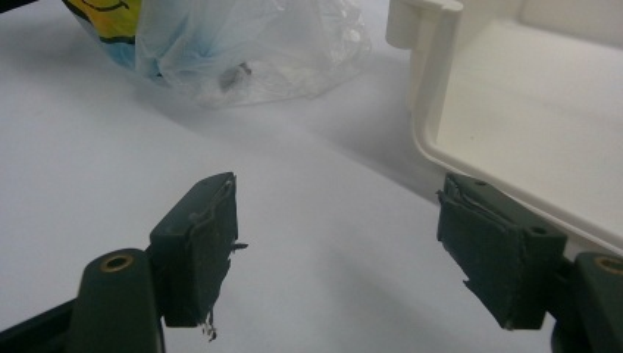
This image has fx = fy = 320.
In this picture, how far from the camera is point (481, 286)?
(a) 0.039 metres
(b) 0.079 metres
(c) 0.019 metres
b
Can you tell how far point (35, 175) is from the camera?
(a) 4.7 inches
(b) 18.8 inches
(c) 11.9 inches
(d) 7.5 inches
d
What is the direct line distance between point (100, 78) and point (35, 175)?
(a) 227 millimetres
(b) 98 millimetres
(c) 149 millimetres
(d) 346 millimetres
b
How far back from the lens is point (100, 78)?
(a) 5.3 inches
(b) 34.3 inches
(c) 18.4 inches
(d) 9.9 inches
d
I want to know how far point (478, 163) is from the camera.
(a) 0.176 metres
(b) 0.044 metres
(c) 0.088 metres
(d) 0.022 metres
a
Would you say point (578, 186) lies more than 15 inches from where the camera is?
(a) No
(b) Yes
a
